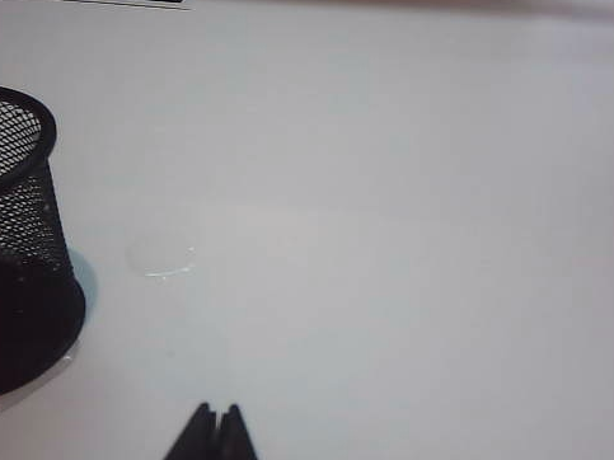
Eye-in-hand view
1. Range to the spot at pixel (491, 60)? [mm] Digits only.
537
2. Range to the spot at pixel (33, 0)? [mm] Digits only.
585
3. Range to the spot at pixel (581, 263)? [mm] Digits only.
323
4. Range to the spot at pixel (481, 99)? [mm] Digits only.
471
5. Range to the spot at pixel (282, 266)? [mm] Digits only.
303
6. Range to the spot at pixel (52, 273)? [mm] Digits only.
238
